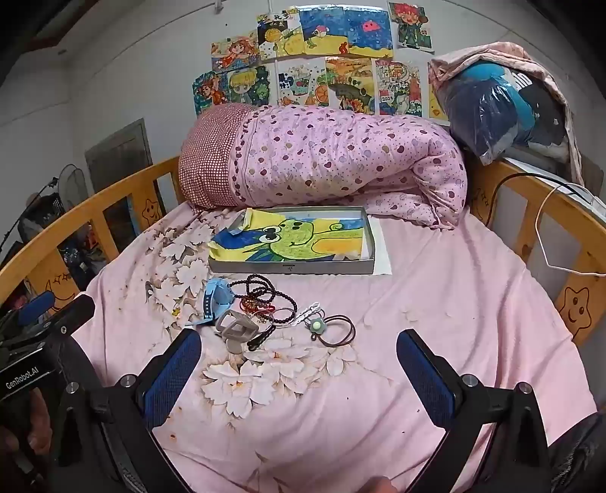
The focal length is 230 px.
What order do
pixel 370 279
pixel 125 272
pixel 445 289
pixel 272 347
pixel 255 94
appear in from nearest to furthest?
pixel 272 347 < pixel 445 289 < pixel 370 279 < pixel 125 272 < pixel 255 94

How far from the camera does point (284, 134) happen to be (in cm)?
62.8

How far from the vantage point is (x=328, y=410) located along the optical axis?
0.773 feet

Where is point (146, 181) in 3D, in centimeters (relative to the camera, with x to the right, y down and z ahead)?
(-53.4, -28.9, 65.1)

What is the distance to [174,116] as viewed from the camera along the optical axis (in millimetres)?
1154

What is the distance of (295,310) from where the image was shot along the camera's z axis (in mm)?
382

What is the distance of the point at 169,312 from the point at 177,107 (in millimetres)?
1451

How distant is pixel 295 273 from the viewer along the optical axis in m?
0.462

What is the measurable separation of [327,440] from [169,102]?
5.872 ft

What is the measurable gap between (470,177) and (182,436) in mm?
900

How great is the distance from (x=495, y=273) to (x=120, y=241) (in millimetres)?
2624

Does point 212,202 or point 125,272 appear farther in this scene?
point 212,202

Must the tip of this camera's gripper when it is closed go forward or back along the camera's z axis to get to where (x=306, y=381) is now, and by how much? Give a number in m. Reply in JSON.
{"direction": "forward", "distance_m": 0.144}

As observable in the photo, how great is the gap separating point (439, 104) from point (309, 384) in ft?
3.252

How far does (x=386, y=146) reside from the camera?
49.7 centimetres

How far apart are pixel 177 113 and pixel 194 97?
16.9 centimetres

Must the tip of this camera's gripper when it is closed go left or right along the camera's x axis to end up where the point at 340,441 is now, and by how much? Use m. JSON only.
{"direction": "right", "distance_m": 0.045}

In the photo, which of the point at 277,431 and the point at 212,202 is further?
the point at 212,202

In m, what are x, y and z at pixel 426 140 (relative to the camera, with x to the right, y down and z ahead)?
(0.313, -0.302, 0.451)

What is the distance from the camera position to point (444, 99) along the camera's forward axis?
0.484 metres

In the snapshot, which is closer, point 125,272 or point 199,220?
point 125,272

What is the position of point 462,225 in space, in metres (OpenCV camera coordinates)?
(0.429, -0.100, 0.496)

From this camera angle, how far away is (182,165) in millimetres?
702

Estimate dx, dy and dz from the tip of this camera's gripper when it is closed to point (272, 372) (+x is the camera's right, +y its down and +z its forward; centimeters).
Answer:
(-3.6, 10.8, 15.7)

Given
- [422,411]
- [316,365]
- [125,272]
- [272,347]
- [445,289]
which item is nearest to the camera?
[422,411]

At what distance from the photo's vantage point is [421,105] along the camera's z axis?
0.963m

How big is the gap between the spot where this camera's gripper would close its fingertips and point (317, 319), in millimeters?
218
